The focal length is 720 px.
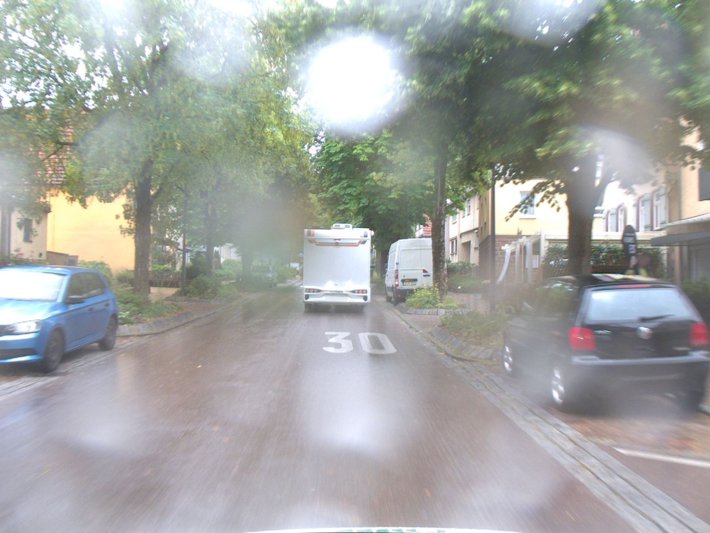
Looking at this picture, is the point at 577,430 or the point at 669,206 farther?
the point at 669,206

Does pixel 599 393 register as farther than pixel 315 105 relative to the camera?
No

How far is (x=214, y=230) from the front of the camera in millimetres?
31957

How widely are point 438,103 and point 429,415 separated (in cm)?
541

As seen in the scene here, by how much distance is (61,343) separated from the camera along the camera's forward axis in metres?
10.7

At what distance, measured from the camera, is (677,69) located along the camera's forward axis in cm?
974

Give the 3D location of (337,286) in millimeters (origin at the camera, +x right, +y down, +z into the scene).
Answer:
(-549, 611, 22987)

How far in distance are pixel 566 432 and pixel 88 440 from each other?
14.4ft

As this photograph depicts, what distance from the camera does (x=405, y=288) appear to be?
27.2 m

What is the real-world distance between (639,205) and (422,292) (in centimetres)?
891

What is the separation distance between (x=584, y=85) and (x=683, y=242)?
14.0 metres

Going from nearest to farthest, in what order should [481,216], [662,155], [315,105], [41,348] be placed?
1. [41,348]
2. [662,155]
3. [315,105]
4. [481,216]

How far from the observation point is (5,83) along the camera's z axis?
1759cm

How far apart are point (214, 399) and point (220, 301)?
19892 millimetres

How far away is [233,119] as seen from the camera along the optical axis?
16558mm

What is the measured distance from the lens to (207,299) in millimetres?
27288

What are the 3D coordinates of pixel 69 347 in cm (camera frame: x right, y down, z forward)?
(-442, 118, 1107)

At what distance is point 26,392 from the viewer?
28.8 ft

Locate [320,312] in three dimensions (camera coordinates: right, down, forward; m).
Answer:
(-1.11, 1.40, 22.93)

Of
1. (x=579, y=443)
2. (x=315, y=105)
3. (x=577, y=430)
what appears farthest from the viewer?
(x=315, y=105)

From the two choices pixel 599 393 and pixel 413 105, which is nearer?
pixel 599 393

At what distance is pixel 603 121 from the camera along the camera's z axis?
9657 mm

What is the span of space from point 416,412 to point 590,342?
194cm
